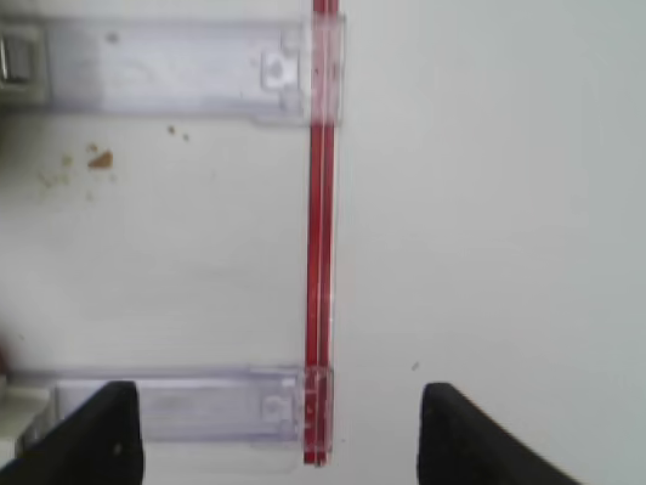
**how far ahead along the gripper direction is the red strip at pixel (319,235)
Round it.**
~14 centimeters

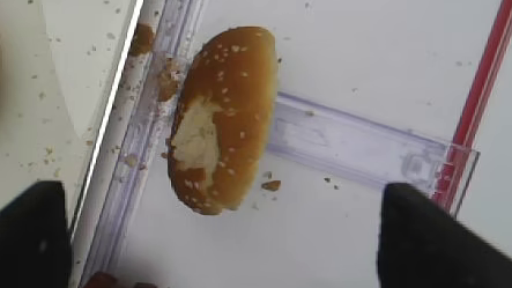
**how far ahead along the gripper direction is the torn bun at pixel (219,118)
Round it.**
~11 centimeters

